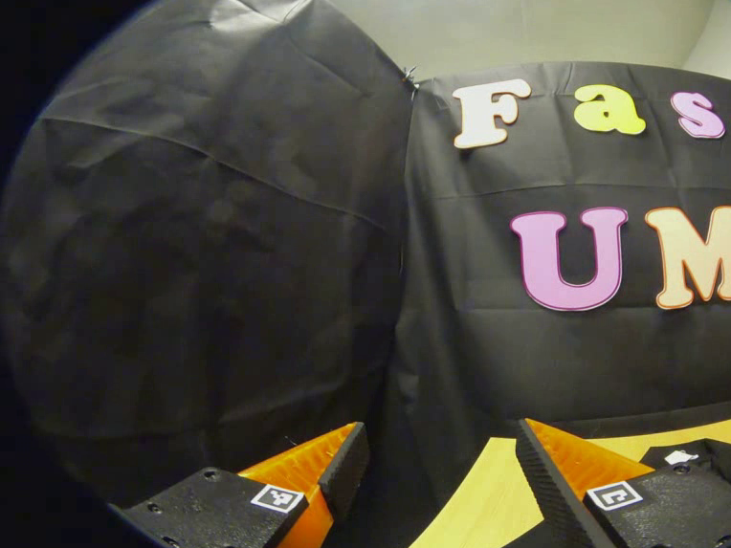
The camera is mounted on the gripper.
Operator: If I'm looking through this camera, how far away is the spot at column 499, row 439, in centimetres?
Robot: It's 51.5 cm away.
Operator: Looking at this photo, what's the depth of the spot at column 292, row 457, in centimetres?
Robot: 9.9 cm from the camera.
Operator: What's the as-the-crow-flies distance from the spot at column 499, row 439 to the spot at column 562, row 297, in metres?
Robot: Roughly 0.421 m in a straight line.
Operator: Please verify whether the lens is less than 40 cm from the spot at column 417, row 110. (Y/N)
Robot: N.
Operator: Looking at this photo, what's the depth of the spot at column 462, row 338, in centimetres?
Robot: Maybe 79.3 cm.
